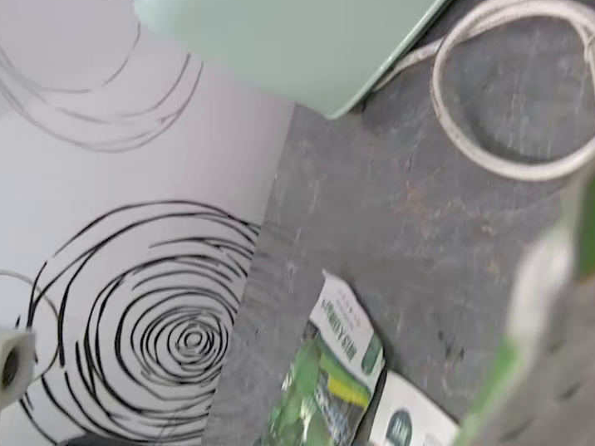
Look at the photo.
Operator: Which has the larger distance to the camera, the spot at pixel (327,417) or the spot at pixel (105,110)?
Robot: the spot at pixel (105,110)
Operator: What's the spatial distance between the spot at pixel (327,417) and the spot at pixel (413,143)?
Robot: 186 millimetres
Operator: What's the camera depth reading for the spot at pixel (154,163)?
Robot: 646 millimetres
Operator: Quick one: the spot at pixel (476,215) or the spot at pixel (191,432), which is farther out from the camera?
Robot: the spot at pixel (191,432)
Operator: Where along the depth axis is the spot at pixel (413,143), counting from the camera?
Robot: 373 millimetres
